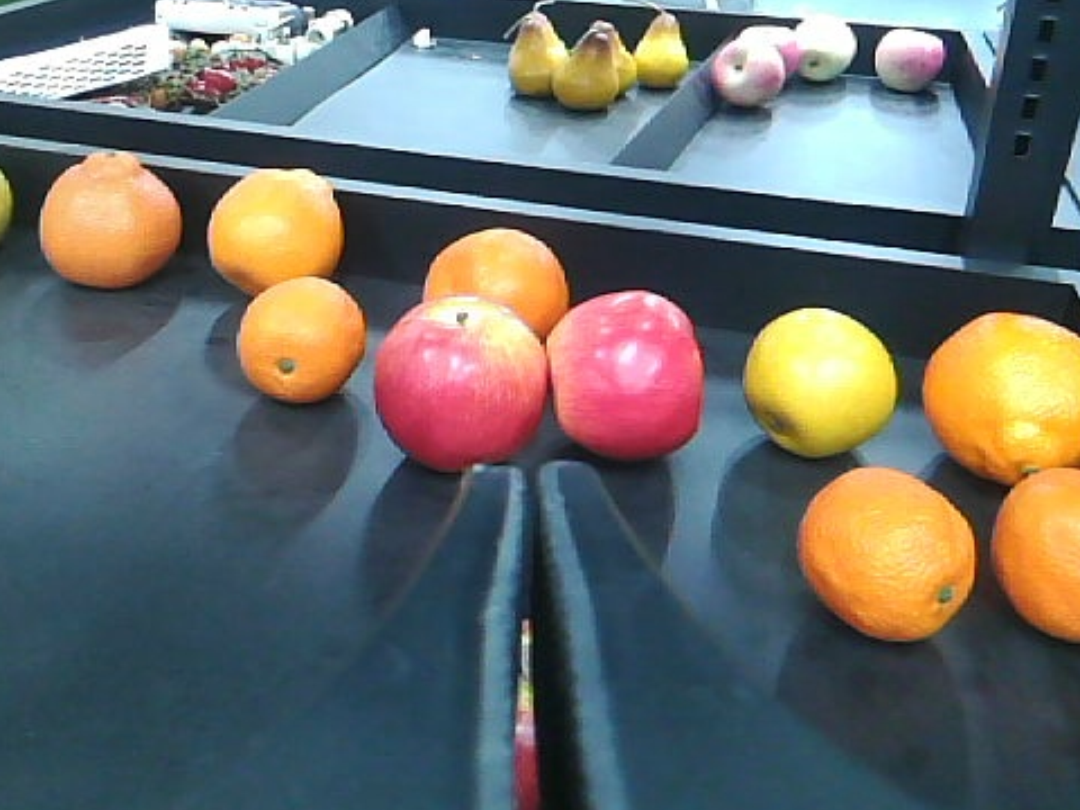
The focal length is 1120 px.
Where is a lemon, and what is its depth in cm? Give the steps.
Location: (822, 383)
Opposite edges: (752, 413), (885, 346)
Span in pixels = √((885 - 752)² + (413 - 346)²) = 149 px
Physical span ≈ 8.1 cm
Depth = focal length · physical span / span in pixels = 1120 · 8.1 / 149 = 60.9 cm
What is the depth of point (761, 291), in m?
0.78
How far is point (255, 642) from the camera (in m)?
0.49
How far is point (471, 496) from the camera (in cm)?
10.9
